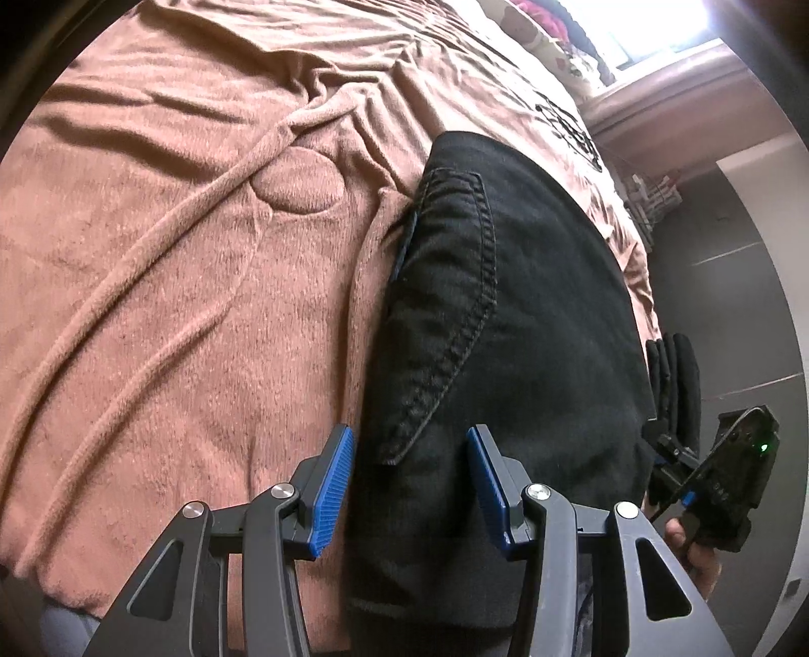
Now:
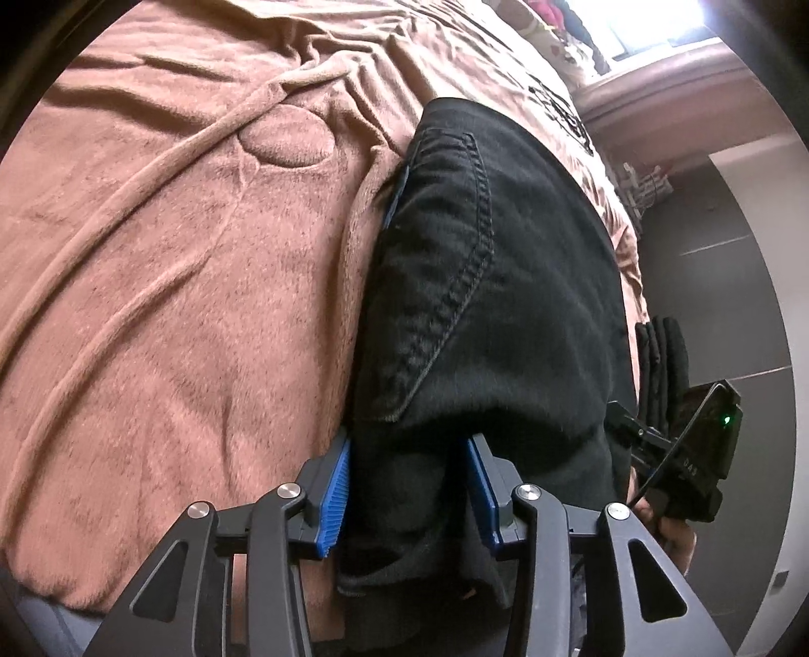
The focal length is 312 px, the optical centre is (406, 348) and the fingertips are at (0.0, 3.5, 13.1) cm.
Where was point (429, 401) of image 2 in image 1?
[428, 448]
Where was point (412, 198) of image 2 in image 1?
[419, 249]
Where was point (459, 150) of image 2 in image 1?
[466, 194]
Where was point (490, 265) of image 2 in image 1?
[492, 315]
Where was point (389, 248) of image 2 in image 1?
[397, 301]
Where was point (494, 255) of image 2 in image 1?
[496, 305]
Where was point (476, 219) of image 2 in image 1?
[480, 270]
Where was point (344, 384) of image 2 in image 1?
[356, 425]
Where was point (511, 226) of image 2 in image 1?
[516, 272]
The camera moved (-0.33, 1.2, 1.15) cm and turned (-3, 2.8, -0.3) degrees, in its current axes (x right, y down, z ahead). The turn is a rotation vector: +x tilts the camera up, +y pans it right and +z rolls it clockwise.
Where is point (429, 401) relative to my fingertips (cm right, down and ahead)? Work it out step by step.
Match in image 1: (428, 448)
Lens distortion: too large to triangulate
Depth ~ 9.6 cm
Right of the camera = (x - centre x) * depth / focal length = (429 - 406) * 9.6 / 312 = 0.7 cm
Down from the camera = (y - centre y) * depth / focal length = (401 - 348) * 9.6 / 312 = 1.6 cm
Offset = (right, down, depth) - fingertips = (0.7, 1.6, 9.6) - (0.0, 3.5, 13.1) = (0.7, -1.9, -3.5) cm
Between the fingers? no
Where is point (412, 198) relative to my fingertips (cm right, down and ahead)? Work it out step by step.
Match in image 1: (419, 249)
Lens distortion: too large to triangulate
Depth ~ 12.0 cm
Right of the camera ~ 0.2 cm
Down from the camera ~ -6.3 cm
Offset = (right, down, depth) - fingertips = (0.2, -6.3, 12.0) - (0.0, 3.5, 13.1) = (0.2, -9.8, -1.1) cm
Between the fingers? no
